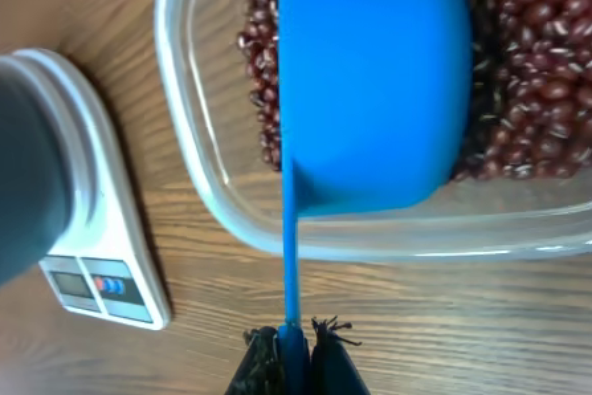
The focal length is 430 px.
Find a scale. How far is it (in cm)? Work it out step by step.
Position in the image: (97, 267)
Opposite edges: (30, 49), (116, 321)
Size in pixels = √((116 - 30)² + (321 - 49)²) = 285 px
Actual size ≈ 21.7 cm
Depth = focal length × actual size / size in pixels = 430 × 21.7 / 285 = 32.7 cm
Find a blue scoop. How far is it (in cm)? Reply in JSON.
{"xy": [374, 19], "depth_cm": 11.5}
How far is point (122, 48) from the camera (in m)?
0.281
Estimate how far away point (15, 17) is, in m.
0.344
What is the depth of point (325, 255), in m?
0.144
